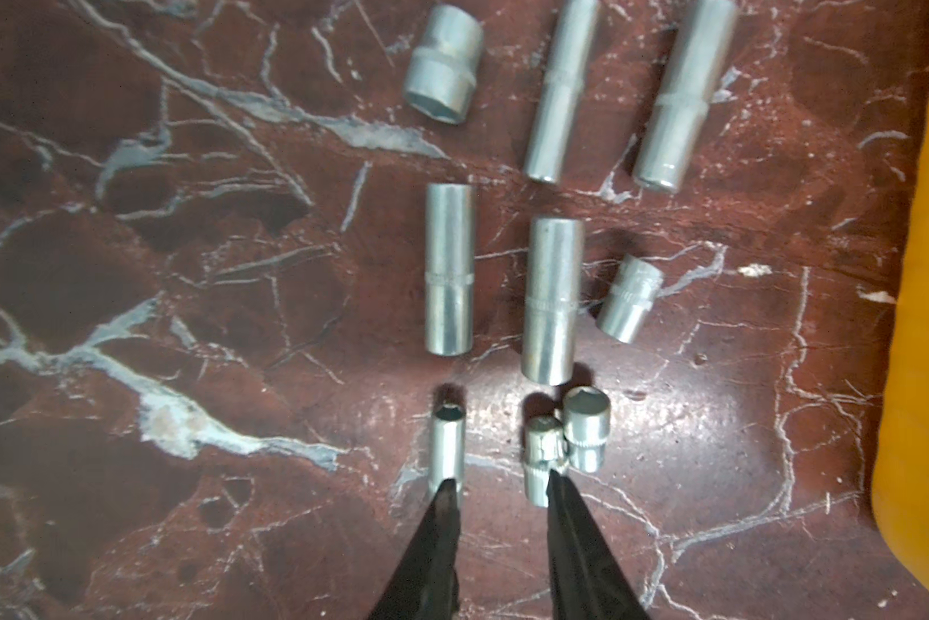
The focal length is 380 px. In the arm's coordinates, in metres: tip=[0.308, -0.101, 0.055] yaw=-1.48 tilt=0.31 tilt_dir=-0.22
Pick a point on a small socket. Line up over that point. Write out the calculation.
Small socket: pixel (447, 450)
Where the gripper would land: (494, 408)
Offset right in the image ~ -0.016 m
Offset up in the image ~ -0.010 m
Image right, in the arm's axes = (cos(yaw), sin(yaw)) = (cos(-1.48), sin(-1.48)) = (0.091, -0.996)
Image up, in the arm's axes = (-sin(yaw), cos(yaw)) = (0.996, 0.091)
Move = offset right * image right + offset up * image up = -0.016 * (0.091, -0.996) + (-0.010) * (0.996, 0.091) = (-0.011, 0.015) m
New position = tip + move = (0.308, -0.101) + (-0.011, 0.015) = (0.297, -0.086) m
Distance to move = sqrt((-0.011)**2 + 0.015**2) = 0.019 m
Lined up already (within 0.02 m)? 0.019 < 0.02, so yes
